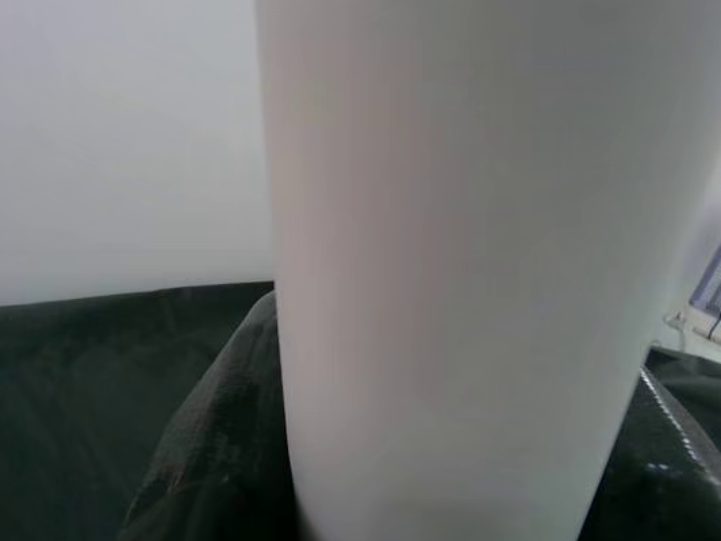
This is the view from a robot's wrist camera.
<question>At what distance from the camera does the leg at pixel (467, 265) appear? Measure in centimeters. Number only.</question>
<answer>5.3</answer>
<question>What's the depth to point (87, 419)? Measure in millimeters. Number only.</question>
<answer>468</answer>
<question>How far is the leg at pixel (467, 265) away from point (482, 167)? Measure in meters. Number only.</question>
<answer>0.010</answer>
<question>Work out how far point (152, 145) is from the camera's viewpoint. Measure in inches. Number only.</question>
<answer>20.4</answer>
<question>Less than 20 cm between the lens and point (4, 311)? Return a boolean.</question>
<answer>False</answer>
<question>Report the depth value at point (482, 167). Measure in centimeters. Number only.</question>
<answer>5.0</answer>
